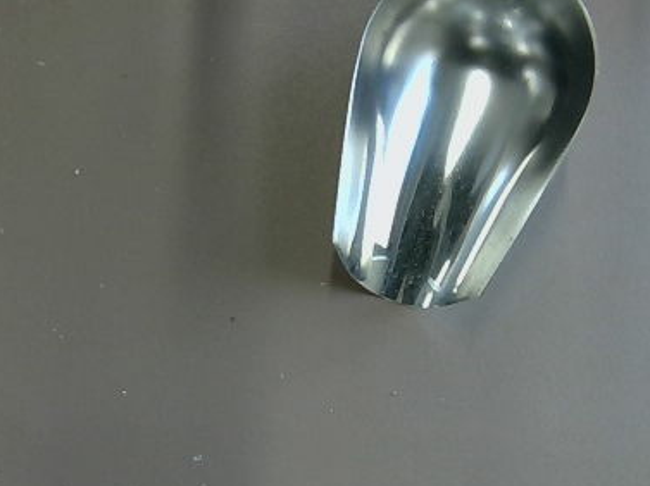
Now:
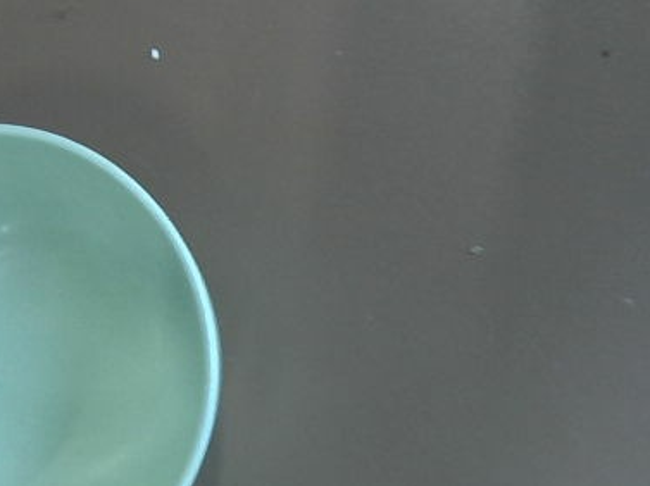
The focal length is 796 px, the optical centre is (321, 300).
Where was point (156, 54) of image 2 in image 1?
out of view
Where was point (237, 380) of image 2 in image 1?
out of view
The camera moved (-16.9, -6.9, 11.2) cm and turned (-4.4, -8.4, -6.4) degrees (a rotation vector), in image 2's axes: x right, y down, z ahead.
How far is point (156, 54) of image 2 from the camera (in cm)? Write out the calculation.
In image 1: out of view, so can't triangulate
Depth by eye ≈ 28.0 cm
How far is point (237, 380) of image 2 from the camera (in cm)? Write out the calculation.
In image 1: out of view, so can't triangulate
Depth by eye ≈ 27.2 cm
